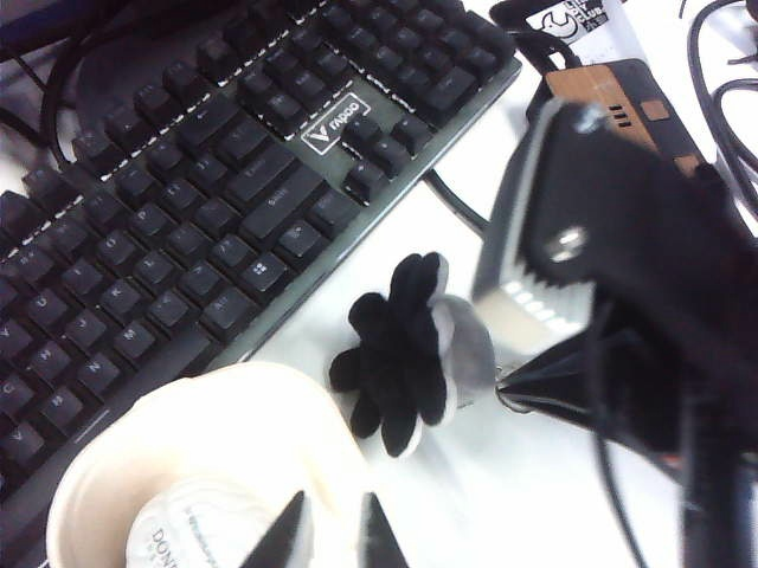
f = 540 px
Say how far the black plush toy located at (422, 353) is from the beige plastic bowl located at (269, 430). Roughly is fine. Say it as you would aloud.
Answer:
Eight centimetres.
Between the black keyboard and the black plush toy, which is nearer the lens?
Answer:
The black plush toy.
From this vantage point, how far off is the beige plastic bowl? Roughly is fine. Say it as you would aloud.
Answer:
Twenty-five centimetres.
